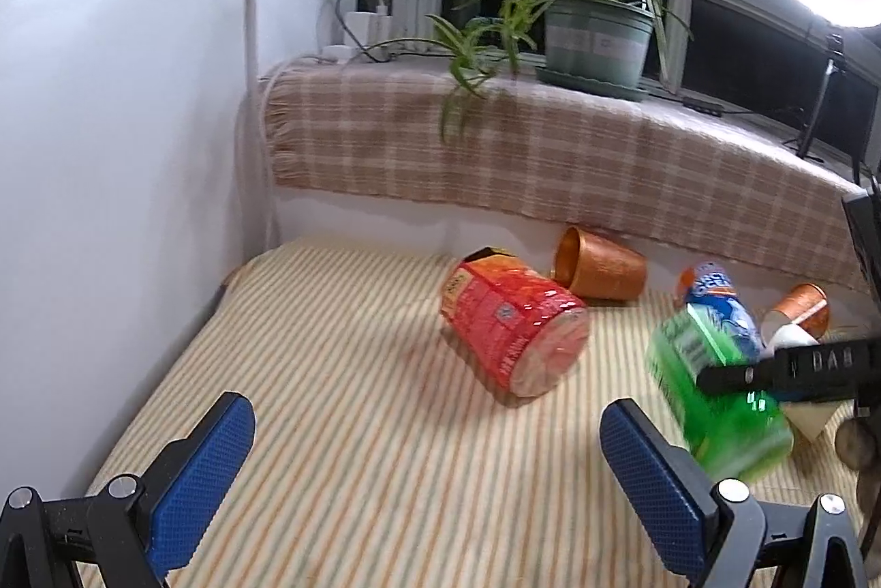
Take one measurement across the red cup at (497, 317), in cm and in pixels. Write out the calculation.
Physical size ≈ 12.0 cm
Edge pixels: (445, 281), (571, 368)
Size in the image = √((571 - 445)² + (368 - 281)²) = 153 px
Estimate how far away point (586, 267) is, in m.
0.373
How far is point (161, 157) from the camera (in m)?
0.320
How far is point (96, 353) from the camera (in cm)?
27.6
